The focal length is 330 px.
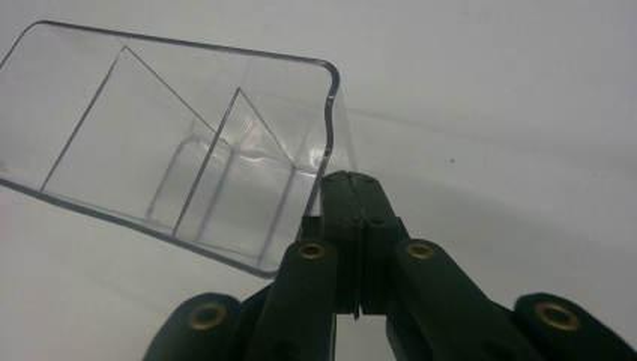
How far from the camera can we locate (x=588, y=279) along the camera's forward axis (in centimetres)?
14.7

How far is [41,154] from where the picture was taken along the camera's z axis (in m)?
0.24

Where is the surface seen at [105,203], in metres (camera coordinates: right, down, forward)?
(-0.140, 0.016, 0.215)

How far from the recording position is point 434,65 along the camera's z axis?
199 millimetres

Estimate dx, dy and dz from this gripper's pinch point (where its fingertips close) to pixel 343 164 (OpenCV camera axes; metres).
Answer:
(0.006, -0.015, 0.077)

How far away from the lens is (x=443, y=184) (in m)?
0.17

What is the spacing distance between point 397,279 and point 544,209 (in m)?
0.13

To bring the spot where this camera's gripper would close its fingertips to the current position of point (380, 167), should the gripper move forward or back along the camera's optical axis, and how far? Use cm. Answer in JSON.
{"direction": "forward", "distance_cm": 7.2}

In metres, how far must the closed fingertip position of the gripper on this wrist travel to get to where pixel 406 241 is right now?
0.04

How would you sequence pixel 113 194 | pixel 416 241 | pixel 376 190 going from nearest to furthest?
pixel 416 241, pixel 376 190, pixel 113 194

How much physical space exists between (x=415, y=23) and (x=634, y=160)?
14.1cm

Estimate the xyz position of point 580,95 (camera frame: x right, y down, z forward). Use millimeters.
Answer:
(142, -46, 175)

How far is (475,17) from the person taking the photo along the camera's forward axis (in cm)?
20.4

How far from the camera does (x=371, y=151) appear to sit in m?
0.19

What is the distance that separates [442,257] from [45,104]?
31.8 centimetres

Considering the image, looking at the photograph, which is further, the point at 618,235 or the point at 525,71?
the point at 525,71

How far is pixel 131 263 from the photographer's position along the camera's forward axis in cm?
19.6

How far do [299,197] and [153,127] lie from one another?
0.12 metres

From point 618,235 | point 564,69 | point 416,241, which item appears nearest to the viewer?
point 416,241

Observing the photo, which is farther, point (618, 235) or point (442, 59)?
point (442, 59)

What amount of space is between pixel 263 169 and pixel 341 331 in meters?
0.10

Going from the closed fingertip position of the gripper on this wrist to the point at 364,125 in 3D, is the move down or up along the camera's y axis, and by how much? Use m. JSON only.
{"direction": "up", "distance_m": 0.039}

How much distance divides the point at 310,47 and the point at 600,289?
0.21 metres

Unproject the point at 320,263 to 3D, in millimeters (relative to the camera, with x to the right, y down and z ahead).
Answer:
(1, 18, 69)

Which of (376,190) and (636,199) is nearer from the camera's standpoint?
(376,190)

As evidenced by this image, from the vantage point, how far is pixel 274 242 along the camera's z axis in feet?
0.60

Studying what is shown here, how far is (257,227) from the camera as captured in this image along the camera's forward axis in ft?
0.61
